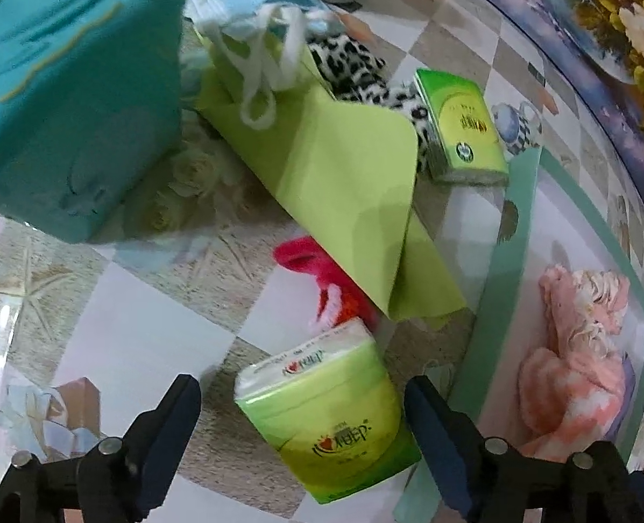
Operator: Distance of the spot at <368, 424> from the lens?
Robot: 98 mm, roughly.
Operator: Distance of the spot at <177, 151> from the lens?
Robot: 131 mm, roughly.
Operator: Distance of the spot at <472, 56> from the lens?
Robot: 207 mm, roughly.
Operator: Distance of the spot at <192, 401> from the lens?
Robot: 99 mm, roughly.
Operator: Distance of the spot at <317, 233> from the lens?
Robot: 115 mm, roughly.
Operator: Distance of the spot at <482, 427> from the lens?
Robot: 154 mm, roughly.
